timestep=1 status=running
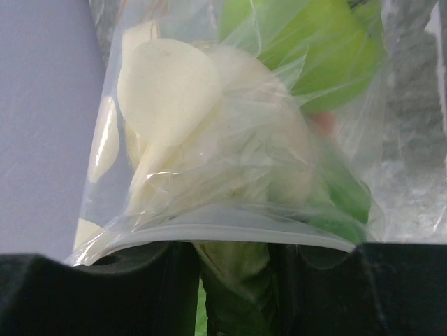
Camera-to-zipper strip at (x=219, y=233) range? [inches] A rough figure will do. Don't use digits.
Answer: four inches
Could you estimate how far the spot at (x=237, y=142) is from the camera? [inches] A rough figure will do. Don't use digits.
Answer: four inches
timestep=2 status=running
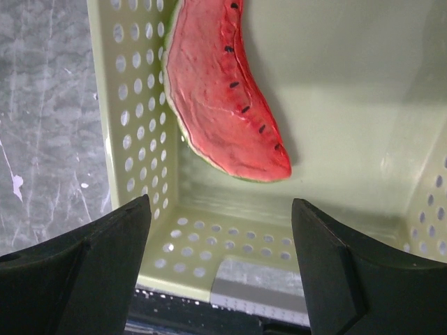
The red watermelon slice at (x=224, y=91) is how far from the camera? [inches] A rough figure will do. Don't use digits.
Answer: eight inches
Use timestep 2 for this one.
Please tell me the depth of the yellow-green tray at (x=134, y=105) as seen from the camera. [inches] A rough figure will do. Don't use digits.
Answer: seven inches
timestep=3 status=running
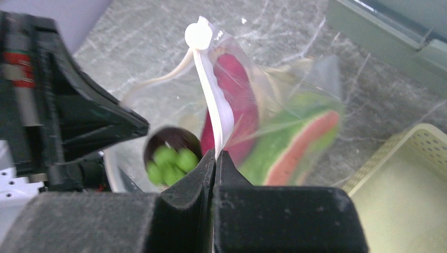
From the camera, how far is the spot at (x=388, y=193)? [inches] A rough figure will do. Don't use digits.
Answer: sixteen inches
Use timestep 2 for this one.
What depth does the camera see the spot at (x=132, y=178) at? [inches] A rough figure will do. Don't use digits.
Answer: eight inches
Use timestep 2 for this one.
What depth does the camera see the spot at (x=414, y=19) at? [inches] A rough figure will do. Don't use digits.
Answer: seven inches
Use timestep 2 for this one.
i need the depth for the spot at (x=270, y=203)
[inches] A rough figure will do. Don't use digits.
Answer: ten inches
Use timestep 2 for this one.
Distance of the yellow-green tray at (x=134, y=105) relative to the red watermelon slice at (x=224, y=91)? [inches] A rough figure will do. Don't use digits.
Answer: two inches
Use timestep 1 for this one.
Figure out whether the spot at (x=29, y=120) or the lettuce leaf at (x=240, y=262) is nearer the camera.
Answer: the lettuce leaf at (x=240, y=262)
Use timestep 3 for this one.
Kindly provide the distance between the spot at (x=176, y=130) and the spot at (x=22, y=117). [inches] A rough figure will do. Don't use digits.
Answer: five inches
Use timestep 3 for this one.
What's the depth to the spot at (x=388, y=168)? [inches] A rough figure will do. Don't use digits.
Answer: sixteen inches
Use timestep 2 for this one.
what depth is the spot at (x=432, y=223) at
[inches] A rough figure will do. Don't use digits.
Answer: eight inches
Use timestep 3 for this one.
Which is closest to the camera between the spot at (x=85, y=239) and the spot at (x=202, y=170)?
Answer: the spot at (x=85, y=239)
